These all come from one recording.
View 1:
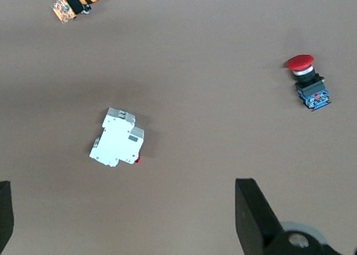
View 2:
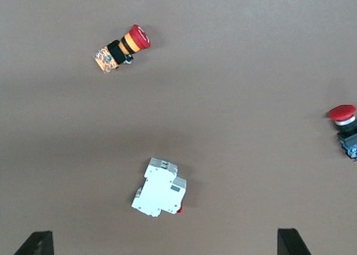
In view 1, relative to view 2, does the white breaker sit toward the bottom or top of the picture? top
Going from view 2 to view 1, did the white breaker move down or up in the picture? up
